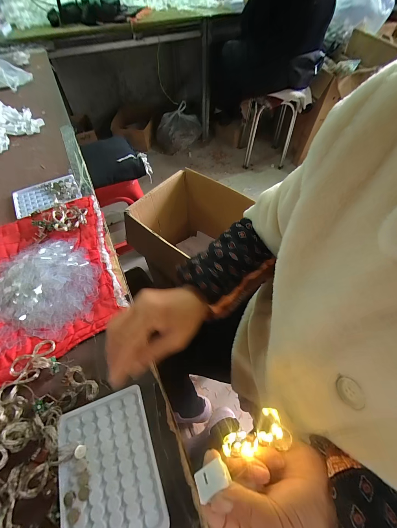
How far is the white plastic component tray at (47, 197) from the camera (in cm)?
49.1
